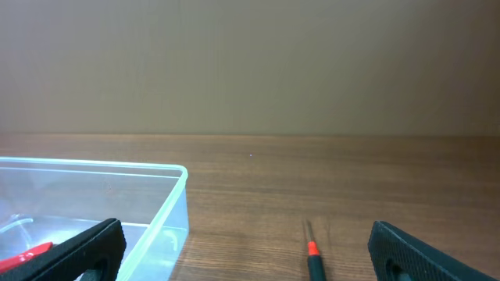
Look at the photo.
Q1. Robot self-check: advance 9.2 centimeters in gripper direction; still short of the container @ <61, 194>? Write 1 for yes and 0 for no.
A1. 1

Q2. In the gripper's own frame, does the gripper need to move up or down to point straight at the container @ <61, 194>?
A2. down

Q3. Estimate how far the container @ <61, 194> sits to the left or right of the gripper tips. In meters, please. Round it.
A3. left 0.27

